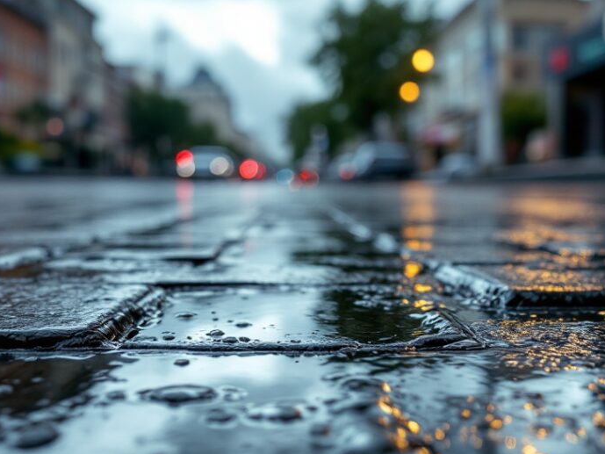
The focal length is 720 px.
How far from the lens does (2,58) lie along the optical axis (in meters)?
43.9

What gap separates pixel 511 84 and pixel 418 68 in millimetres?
20364

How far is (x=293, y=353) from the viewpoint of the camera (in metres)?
1.03

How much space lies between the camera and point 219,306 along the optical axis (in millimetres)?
1452

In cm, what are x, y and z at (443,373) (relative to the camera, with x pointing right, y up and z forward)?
(18, -18, 92)

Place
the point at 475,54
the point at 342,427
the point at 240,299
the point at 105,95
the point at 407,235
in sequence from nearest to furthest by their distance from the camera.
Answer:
the point at 342,427
the point at 240,299
the point at 407,235
the point at 475,54
the point at 105,95

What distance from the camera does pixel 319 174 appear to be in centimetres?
4063

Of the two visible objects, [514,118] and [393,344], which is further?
[514,118]

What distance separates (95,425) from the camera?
72 cm

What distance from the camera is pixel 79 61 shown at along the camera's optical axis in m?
58.6

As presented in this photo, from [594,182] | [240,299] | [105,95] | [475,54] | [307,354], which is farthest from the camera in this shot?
[105,95]

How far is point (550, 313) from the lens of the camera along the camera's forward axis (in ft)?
4.57

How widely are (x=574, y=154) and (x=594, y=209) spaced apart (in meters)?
19.3

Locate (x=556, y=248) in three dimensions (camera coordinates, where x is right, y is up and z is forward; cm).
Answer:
(95, -8, 273)

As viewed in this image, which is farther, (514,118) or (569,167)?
(514,118)

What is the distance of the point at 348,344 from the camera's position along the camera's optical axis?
107cm

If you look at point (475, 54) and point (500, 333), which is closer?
point (500, 333)

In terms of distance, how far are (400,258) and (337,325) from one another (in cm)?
123

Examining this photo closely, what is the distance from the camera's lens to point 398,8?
38889 millimetres

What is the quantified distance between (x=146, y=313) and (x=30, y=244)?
63.7 inches

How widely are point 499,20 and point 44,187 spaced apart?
30.5m

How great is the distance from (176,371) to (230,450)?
283 millimetres

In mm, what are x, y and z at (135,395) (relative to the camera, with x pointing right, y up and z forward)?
(-189, -190, 817)
